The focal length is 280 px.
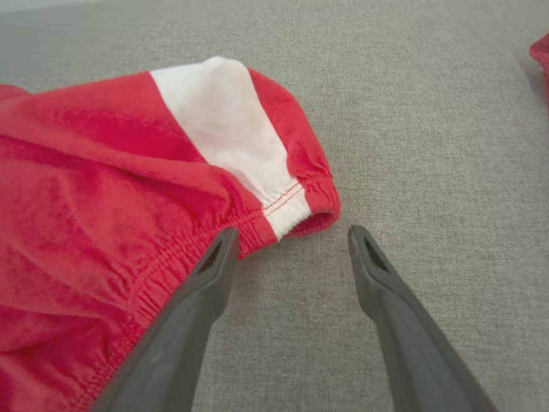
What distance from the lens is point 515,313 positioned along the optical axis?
110mm

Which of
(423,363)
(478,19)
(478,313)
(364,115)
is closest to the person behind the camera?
(423,363)

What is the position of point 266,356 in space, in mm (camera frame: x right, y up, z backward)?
(-4, -66, -119)

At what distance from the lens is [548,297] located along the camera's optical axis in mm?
111

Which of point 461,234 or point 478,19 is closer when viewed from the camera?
point 461,234

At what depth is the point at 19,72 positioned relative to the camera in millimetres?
244

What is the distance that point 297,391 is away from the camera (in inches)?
4.38

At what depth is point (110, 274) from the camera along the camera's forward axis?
0.12m

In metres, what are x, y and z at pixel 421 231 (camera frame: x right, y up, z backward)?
(0.073, -0.012, -0.132)

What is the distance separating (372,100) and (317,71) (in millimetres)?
46

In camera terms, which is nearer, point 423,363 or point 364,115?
point 423,363

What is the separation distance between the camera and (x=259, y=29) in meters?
0.24

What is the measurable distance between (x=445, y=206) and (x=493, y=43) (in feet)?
0.52

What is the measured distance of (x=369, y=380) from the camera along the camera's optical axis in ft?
0.36

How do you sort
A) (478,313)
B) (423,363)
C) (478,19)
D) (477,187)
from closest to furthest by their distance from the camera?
1. (423,363)
2. (478,313)
3. (477,187)
4. (478,19)

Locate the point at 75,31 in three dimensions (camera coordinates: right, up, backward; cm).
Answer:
(-18.0, 15.8, -27.5)

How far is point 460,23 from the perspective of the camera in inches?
8.65

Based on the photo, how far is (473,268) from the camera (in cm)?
12.1

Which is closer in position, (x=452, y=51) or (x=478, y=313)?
(x=478, y=313)

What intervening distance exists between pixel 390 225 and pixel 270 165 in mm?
67

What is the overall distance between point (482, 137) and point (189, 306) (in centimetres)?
17.8

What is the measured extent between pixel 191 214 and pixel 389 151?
0.367 feet

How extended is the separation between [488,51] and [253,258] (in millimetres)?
225
